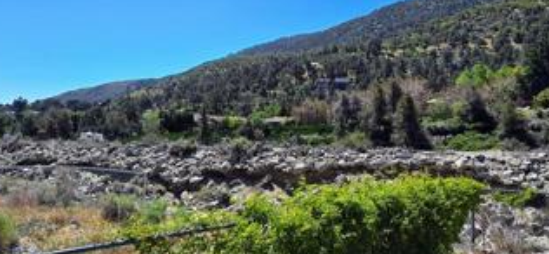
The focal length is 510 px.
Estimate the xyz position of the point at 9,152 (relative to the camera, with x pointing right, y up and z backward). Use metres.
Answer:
(-15.58, -1.46, -30.27)

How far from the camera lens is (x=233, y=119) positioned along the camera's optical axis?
3935cm

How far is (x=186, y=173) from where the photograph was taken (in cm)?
2207

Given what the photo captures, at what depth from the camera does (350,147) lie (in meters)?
26.3

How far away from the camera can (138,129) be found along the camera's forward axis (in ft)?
133

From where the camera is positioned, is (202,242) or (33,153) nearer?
(202,242)

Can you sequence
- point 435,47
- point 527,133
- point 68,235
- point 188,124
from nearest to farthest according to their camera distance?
point 68,235 → point 527,133 → point 188,124 → point 435,47

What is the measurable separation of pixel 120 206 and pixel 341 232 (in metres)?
7.92

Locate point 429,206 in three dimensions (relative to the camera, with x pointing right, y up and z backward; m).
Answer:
(2.09, -1.06, -6.87)

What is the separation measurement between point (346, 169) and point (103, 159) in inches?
529

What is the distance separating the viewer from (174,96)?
208ft

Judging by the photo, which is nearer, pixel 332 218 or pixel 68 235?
pixel 332 218

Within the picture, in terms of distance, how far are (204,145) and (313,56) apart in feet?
141

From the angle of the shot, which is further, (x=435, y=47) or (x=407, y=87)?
(x=435, y=47)

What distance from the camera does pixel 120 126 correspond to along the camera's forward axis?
1598 inches

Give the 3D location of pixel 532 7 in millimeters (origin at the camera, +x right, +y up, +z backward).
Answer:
(34391, 15886, -67174)

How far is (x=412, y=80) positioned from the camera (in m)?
44.1

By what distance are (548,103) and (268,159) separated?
1894 cm

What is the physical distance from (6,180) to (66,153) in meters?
11.2

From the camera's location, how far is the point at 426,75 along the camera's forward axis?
46386mm

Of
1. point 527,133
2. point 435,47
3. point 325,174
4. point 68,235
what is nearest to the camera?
point 68,235

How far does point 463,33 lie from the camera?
6459 centimetres

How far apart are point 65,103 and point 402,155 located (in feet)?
230
